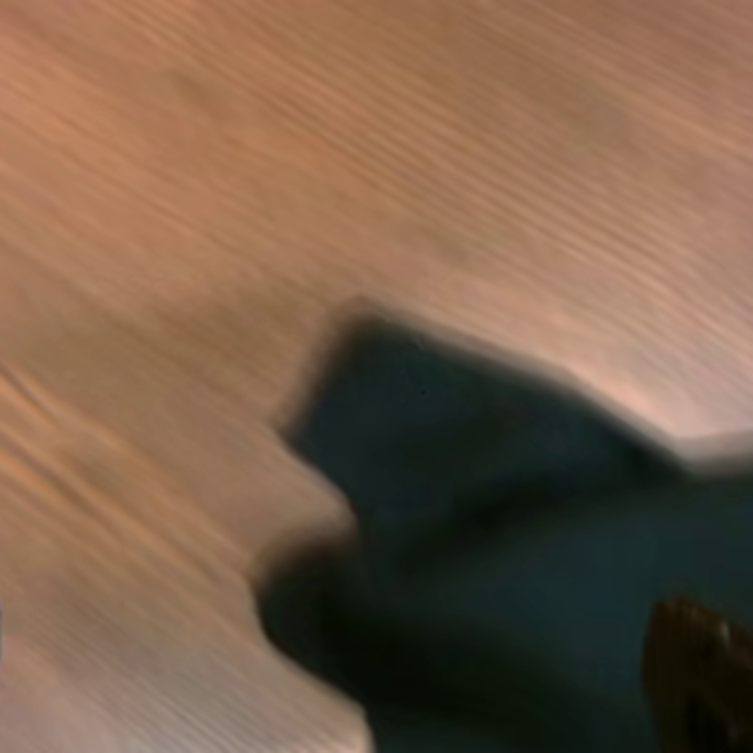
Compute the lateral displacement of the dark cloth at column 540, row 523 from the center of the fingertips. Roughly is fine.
Roughly 7 cm to the right.
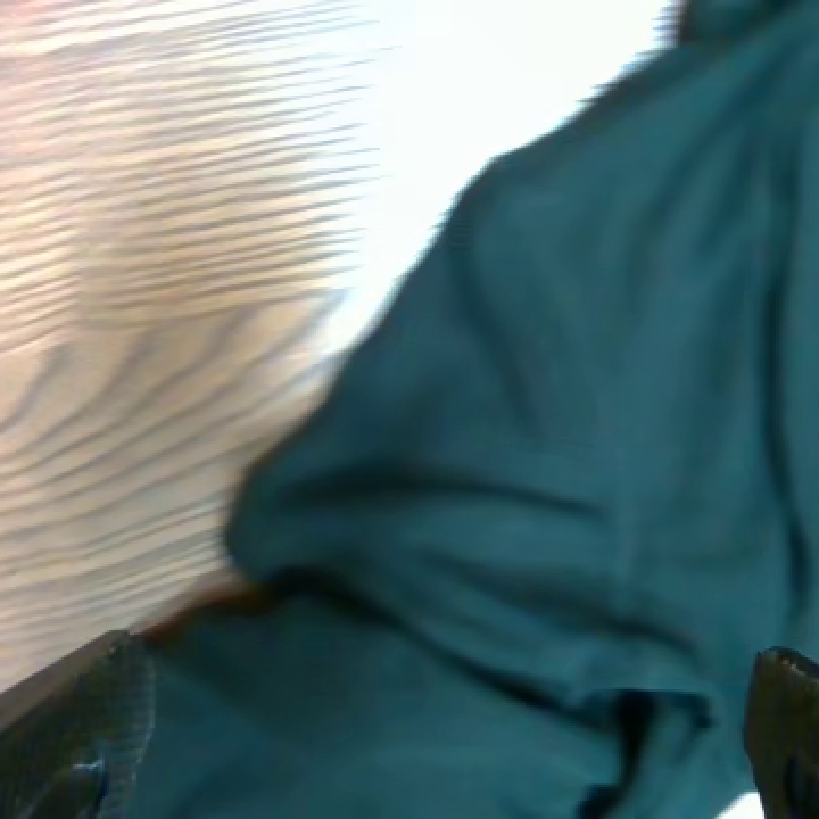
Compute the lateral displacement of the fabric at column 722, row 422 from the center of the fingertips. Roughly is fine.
Roughly 9 cm to the right.
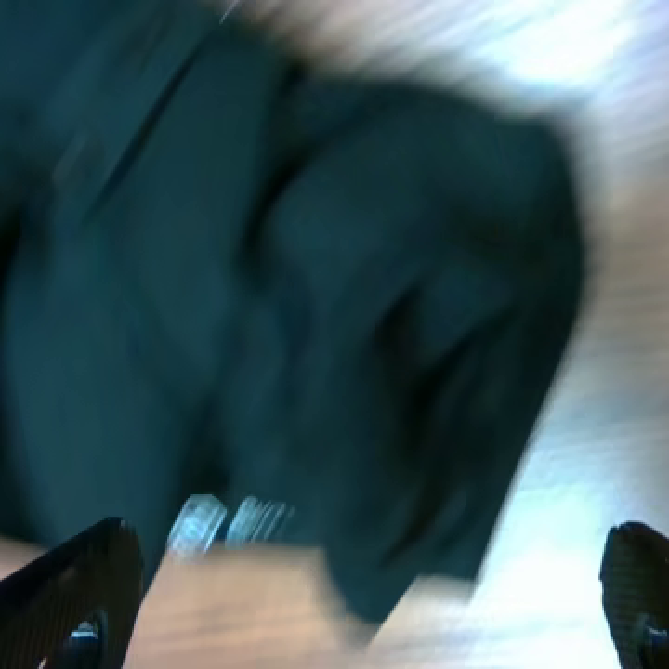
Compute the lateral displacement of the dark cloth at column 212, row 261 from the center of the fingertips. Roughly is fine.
Roughly 6 cm to the left.
